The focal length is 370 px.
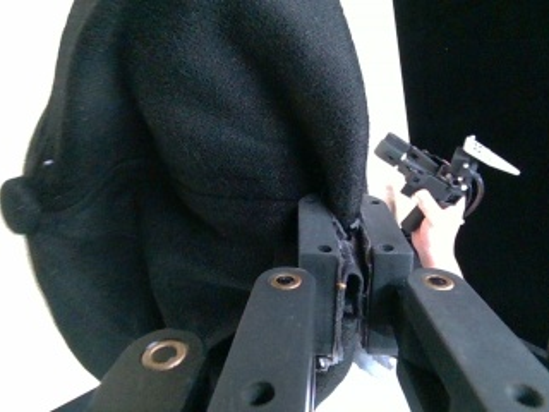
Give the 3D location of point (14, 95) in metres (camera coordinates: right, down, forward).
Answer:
(-0.169, -0.073, 0.259)

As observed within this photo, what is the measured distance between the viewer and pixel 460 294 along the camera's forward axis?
0.218 ft

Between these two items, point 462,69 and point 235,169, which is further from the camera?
point 462,69

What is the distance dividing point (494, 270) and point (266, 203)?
1.451 meters

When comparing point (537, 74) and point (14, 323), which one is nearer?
point (14, 323)

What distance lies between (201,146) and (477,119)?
1.374 m

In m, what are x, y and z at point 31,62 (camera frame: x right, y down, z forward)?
(-0.163, -0.097, 0.266)

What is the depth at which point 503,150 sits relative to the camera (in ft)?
3.951

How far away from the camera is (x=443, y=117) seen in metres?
1.329

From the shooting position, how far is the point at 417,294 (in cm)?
6.7

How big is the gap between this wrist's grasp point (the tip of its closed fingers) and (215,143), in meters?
0.047

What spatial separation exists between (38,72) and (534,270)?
1450mm

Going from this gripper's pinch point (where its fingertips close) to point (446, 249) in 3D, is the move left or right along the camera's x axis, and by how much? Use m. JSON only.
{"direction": "right", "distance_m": 0.223}

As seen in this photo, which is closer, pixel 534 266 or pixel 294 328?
pixel 294 328

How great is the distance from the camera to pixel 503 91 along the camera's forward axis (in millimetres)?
1173

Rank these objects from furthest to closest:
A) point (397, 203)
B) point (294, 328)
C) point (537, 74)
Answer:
point (537, 74) > point (397, 203) > point (294, 328)

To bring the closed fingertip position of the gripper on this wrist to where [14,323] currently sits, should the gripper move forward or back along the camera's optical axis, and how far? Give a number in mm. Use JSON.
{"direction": "forward", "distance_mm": 142}

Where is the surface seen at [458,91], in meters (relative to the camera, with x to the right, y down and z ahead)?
(0.660, -0.409, 1.275)

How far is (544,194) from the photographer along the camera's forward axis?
44.97 inches

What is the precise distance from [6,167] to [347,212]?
0.809 ft

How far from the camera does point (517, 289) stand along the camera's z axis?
1259 millimetres

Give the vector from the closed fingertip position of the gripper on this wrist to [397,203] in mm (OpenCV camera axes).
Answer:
(185, -12, 492)

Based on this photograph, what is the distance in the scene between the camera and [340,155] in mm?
98

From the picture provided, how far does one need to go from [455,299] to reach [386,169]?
1.866ft

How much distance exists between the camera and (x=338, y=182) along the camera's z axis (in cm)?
10.1

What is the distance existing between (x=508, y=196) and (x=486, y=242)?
19.2cm

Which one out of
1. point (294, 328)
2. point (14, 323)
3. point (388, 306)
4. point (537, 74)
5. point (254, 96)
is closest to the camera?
point (294, 328)
